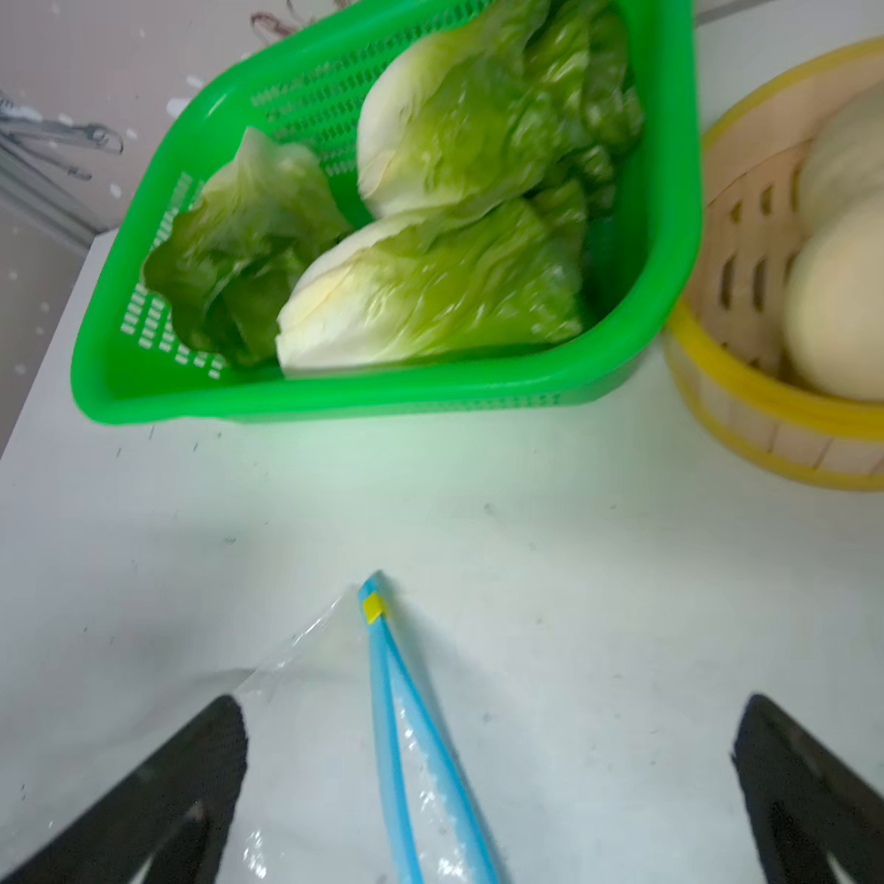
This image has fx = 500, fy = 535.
How far forward until the jaws are level with the yellow bowl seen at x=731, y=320?
Close to 16.6 cm.
Please state the horizontal and vertical adjustment that aligns the gripper's axis with the green basket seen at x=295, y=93.
Move 14.3 cm left and 13.5 cm up.
Relative to where the hand is now, is the yellow bowl left or right?
Should be right.
Suppose you drive the end effector forward by 70 cm. Would you still come up short of the green basket?
no
